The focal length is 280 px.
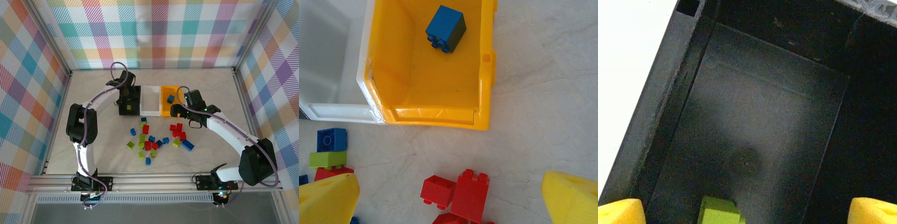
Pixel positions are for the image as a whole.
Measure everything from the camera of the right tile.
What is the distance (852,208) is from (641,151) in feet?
0.242

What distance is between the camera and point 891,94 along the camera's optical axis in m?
0.141

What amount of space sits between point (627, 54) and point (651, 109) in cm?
9.1

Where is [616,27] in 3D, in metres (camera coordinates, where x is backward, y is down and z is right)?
(-0.168, -0.052, -0.081)

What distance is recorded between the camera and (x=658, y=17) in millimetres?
172

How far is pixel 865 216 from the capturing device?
8.2 centimetres

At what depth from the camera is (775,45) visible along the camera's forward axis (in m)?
0.179

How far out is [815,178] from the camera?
0.603ft

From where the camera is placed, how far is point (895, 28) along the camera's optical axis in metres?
0.113

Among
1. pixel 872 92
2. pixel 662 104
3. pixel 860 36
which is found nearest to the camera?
pixel 662 104

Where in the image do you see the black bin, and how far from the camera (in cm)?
(699, 2), 9.8 cm

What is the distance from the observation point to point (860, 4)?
10.9 cm

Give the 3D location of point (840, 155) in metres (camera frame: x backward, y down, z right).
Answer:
(-0.168, 0.027, 0.056)

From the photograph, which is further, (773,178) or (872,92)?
(773,178)

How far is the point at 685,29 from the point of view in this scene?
0.097m

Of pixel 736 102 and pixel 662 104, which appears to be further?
pixel 736 102

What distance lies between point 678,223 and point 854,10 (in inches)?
5.98

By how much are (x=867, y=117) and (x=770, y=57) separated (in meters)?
0.070
